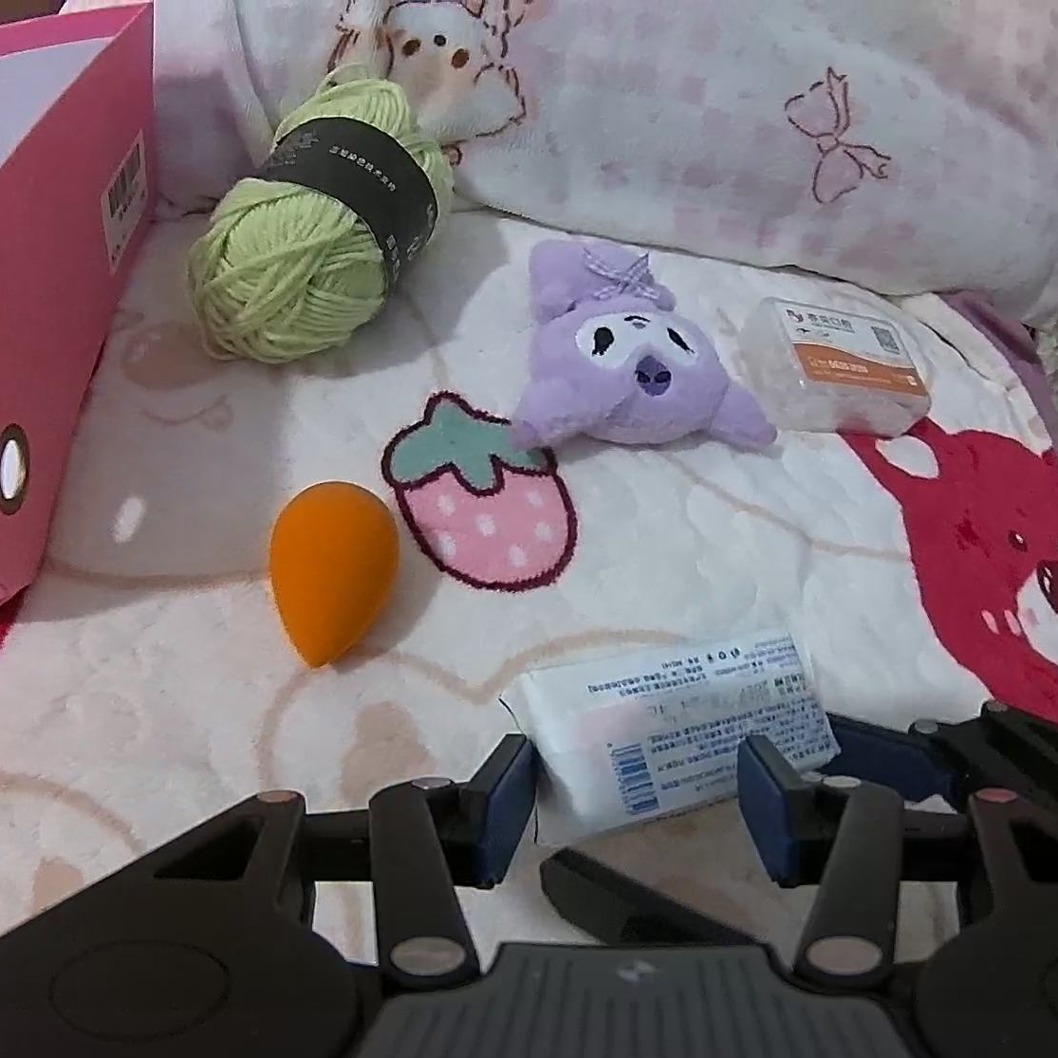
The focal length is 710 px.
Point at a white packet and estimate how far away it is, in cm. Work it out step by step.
Location: (681, 732)
Opposite edges: (643, 649), (689, 811)
Size in pixels = sqrt((689 - 643)^2 + (811 - 649)^2) = 168 px
Actual size: about 3.8 cm
Depth = focal length * actual size / size in pixels = 710 * 3.8 / 168 = 16.1 cm
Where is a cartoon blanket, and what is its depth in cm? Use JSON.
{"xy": [150, 722], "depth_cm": 16.6}
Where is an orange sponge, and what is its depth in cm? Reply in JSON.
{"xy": [335, 570], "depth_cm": 18.3}
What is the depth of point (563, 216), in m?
0.31
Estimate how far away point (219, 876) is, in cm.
7.3
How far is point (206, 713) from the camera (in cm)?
17.4
